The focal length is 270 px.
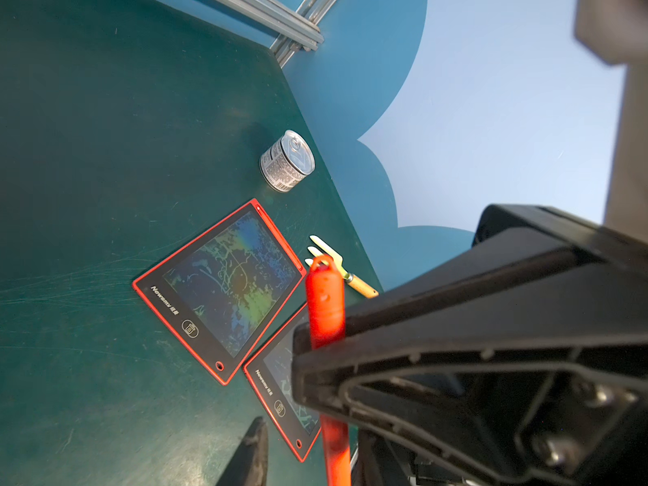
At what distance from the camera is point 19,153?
0.23m

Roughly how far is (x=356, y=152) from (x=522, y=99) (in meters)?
0.30

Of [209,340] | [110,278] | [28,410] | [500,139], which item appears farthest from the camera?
[500,139]

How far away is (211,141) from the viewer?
40.4 centimetres

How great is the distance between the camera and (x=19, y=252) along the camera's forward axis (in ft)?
0.69

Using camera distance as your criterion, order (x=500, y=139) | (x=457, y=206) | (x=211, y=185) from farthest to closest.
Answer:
(x=457, y=206)
(x=500, y=139)
(x=211, y=185)

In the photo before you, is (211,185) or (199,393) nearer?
(199,393)

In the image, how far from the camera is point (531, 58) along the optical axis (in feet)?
1.56

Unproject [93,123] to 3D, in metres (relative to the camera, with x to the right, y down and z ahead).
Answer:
(-0.244, -0.118, 0.290)

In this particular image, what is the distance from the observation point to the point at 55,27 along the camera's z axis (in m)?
0.30

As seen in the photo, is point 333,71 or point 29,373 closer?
point 29,373

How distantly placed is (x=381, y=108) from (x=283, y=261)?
37.1 cm

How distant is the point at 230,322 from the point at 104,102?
271mm

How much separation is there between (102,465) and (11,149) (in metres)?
0.26

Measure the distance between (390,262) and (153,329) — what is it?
1.704 ft

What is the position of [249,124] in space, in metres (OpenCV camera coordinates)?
(-0.129, -0.189, 0.484)

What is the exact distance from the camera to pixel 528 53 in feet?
1.57

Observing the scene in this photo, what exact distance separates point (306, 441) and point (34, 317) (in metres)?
0.32

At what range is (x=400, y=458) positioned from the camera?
0.14 meters

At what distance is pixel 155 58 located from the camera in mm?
382

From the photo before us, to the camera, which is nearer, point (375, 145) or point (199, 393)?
point (199, 393)

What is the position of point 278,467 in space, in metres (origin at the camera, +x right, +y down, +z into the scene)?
(-0.054, 0.249, 0.305)

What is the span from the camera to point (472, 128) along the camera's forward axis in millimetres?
530
